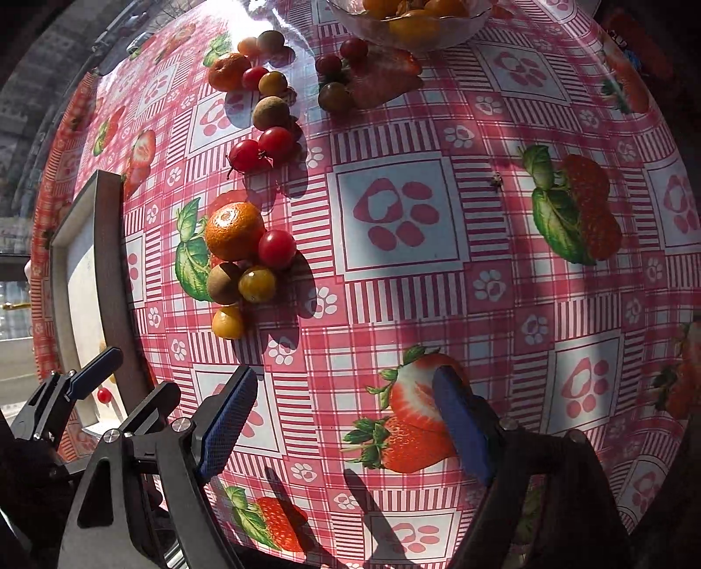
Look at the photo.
**Which is the more faraway one, pixel [190, 407] or pixel [358, 378]?**
Pixel [190, 407], by depth.

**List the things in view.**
Small round fruits, oranges, a bowl, a patterned tablecloth, a shallow tray, gripper fingers

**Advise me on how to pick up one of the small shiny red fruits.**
Close the gripper slowly and gently around its sides so the soft skin doesn't get crushed.

**How far off is the table seen at [547, 306] from whoever took this picture? (in centimeters)**
The table seen at [547, 306] sits about 12.7 centimetres away.

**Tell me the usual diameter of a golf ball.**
About 4.3 cm

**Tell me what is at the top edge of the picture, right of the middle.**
It is a clear bowl holding orange and yellow fruits.

**depth from camera for pixel [376, 181]
(in centimeters)**
14.8 centimetres or so.

